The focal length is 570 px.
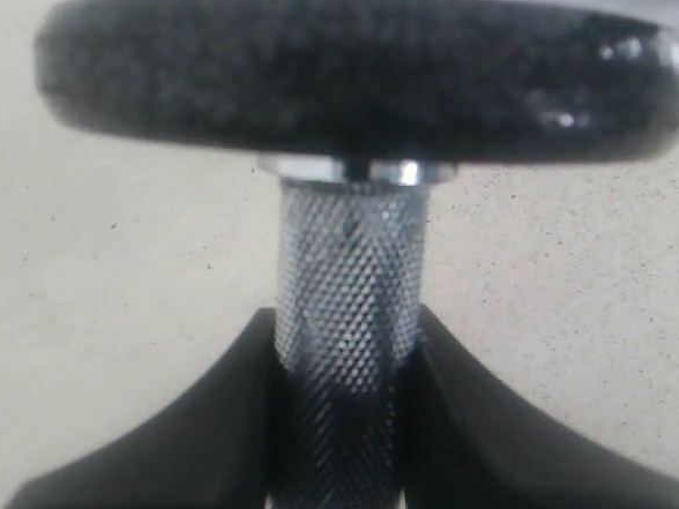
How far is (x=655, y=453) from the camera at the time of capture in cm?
19.8

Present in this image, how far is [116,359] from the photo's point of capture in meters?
0.203

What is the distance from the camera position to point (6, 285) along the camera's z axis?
0.208 m

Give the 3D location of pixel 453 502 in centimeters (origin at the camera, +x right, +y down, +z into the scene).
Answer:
(1.6, 3.4, 8.1)

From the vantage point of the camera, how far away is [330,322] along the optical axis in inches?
3.81

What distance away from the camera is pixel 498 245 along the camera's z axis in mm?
211

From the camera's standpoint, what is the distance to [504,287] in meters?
0.208

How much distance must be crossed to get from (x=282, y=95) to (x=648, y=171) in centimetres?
19.3

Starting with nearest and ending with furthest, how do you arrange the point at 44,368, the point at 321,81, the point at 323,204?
the point at 321,81 → the point at 323,204 → the point at 44,368

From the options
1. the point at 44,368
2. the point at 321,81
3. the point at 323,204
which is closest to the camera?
the point at 321,81

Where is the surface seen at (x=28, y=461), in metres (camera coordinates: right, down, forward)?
(-0.104, 0.069, 0.195)

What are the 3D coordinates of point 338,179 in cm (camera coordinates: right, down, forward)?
(0.0, -1.2, 8.8)

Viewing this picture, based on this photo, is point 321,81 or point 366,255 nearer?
point 321,81

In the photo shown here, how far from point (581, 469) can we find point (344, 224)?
47 mm

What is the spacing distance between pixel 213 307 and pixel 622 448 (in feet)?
0.492

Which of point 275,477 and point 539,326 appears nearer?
point 275,477

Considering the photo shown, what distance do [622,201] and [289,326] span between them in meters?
0.162

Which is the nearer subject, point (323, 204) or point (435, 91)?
point (435, 91)

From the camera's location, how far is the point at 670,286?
0.677ft

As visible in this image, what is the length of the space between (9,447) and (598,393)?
0.201 m

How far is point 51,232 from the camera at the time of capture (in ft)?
0.699

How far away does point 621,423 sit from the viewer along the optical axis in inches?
7.83

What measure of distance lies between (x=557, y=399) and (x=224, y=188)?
0.467 ft
